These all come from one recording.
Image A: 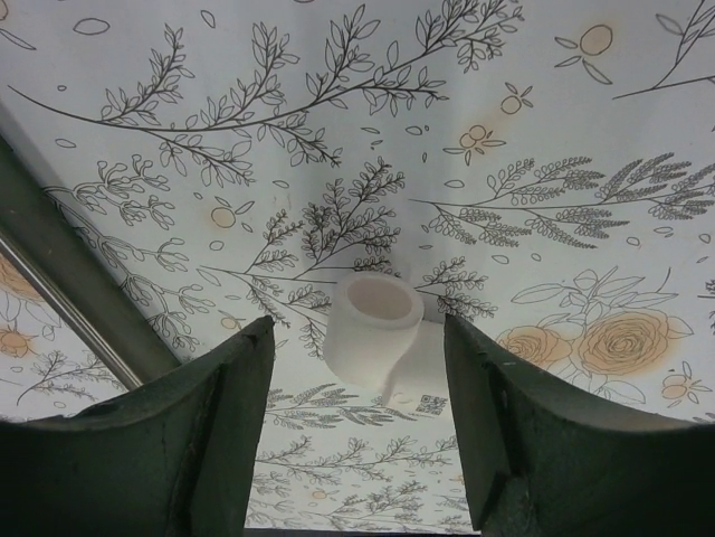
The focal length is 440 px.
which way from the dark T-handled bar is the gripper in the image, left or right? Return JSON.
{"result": "right"}
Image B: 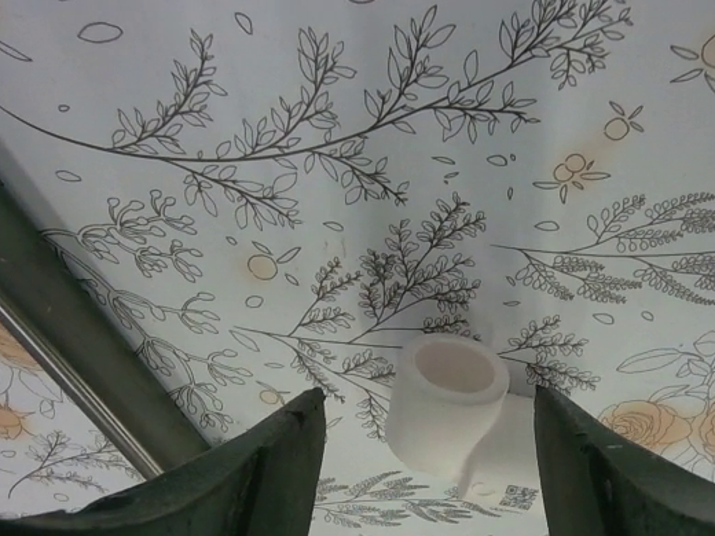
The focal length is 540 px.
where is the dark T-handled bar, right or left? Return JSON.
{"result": "left"}
